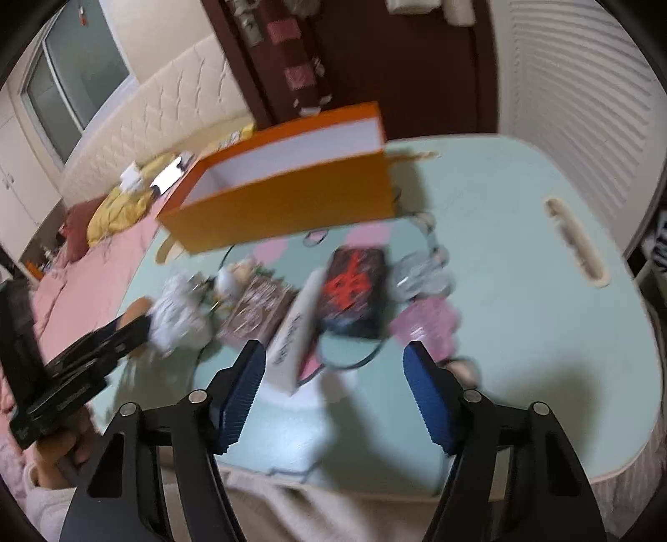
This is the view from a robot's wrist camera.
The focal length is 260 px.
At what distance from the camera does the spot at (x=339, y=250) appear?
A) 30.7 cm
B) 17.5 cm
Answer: B)
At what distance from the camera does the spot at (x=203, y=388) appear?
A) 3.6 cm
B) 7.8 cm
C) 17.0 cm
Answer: C)
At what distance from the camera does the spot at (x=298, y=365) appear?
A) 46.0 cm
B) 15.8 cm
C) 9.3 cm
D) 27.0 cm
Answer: B)
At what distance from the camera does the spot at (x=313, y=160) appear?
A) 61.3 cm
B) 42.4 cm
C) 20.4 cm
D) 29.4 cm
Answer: D)
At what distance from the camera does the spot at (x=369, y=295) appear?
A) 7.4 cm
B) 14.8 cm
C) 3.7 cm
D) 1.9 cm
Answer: B)
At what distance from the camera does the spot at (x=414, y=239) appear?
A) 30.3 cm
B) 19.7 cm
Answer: B)
